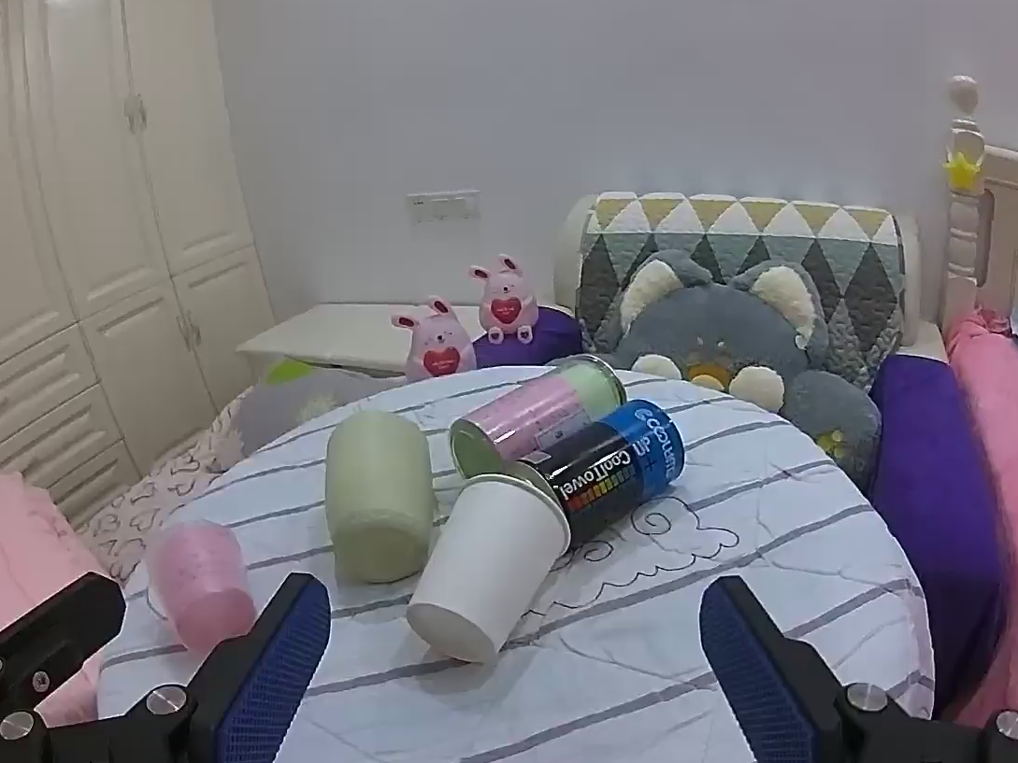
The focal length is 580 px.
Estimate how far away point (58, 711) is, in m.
0.476
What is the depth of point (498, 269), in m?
1.057
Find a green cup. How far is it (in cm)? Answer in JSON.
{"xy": [379, 487], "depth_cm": 34.8}
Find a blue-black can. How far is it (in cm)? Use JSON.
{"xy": [613, 465], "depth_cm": 34.9}
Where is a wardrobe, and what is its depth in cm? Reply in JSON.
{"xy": [57, 301], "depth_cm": 136.6}
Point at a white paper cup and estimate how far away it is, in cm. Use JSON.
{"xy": [504, 537], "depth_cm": 29.8}
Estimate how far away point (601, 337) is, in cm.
114.8
